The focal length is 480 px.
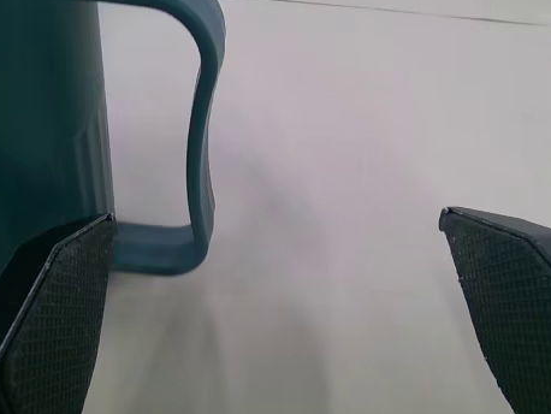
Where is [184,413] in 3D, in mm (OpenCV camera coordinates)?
(-21, 49, 110)

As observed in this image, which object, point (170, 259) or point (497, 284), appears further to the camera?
point (170, 259)

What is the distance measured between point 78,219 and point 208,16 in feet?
0.16

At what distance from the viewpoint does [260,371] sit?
0.395 ft

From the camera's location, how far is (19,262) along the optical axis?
6.6cm

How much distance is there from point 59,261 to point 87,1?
4.6cm

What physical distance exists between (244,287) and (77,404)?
7.0 centimetres

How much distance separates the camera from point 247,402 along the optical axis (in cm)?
11.5

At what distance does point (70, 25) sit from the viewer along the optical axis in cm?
7.8

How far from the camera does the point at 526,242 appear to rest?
0.08 meters

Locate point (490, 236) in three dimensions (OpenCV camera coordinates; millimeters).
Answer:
(38, 5, 88)

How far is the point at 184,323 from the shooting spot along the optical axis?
12.6 centimetres

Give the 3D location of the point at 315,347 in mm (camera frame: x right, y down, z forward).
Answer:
(11, 37, 128)

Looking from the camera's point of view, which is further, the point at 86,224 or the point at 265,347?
the point at 265,347

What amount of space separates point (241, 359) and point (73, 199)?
59mm

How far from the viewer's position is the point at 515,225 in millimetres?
85

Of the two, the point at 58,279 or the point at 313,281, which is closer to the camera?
the point at 58,279

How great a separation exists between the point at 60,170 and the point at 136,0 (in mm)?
35

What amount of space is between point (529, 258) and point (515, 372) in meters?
0.02

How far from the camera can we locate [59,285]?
6.7 centimetres

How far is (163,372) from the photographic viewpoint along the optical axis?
0.12m
